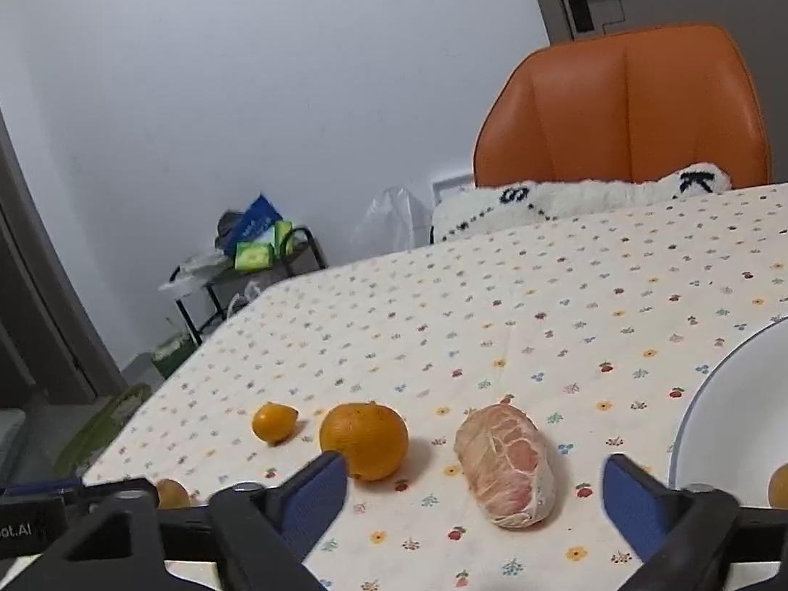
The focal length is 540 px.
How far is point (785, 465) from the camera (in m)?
0.164
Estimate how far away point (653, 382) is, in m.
0.264
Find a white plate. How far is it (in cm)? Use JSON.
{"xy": [783, 346], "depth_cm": 20.3}
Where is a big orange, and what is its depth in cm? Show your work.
Pixel: (364, 440)
Opposite edges: (334, 407), (399, 469)
Apparent span = √((399 − 334)² + (469 − 407)²) = 90 px
Physical span ≈ 4.3 cm
Distance from the camera = focal length × physical span ÷ apparent span = 540 × 4.3 ÷ 90 = 25.8 cm
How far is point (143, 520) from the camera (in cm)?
7.3
